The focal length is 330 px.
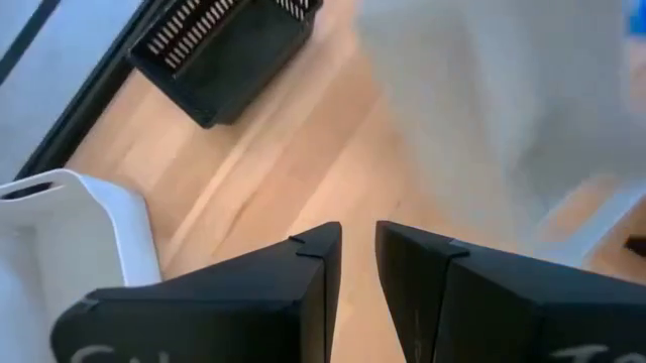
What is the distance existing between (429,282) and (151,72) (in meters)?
0.32

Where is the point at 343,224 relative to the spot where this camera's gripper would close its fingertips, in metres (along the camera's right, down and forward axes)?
(0.007, 0.018, 0.198)

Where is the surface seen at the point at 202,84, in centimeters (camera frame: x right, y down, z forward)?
(-12.9, -10.5, 33.9)

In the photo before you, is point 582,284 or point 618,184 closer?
point 582,284

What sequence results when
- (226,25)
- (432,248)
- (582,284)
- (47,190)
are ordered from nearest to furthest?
1. (582,284)
2. (432,248)
3. (47,190)
4. (226,25)

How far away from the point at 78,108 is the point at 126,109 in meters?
0.05

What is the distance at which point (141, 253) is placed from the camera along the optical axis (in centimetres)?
29.4

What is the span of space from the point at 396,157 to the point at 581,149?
0.551 feet

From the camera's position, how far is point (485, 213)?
30.1 cm

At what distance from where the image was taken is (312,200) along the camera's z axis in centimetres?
31.4

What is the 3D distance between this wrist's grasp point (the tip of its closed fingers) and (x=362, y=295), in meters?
0.20

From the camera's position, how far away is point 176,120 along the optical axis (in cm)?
33.5

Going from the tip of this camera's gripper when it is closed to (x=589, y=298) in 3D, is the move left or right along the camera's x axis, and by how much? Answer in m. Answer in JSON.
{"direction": "right", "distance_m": 0.021}

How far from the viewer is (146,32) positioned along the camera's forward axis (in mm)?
300

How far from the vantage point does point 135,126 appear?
33.6 cm

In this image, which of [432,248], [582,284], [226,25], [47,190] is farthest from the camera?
[226,25]

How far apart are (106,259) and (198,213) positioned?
9.9 centimetres

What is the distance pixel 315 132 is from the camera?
32.4 centimetres

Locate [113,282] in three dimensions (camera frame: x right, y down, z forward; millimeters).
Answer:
(-205, 94, 312)

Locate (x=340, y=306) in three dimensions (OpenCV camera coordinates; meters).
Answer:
(0.013, 0.109, 0.296)

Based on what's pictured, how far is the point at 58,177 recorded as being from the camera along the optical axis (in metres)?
0.27

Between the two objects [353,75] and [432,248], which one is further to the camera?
[353,75]

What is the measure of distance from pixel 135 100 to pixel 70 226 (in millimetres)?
142

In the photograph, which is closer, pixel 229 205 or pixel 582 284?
pixel 582 284

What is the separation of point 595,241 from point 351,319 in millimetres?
230

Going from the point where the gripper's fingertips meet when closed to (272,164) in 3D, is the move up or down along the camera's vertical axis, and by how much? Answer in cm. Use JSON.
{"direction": "up", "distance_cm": 3.9}

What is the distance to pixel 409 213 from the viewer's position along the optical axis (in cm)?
30.5
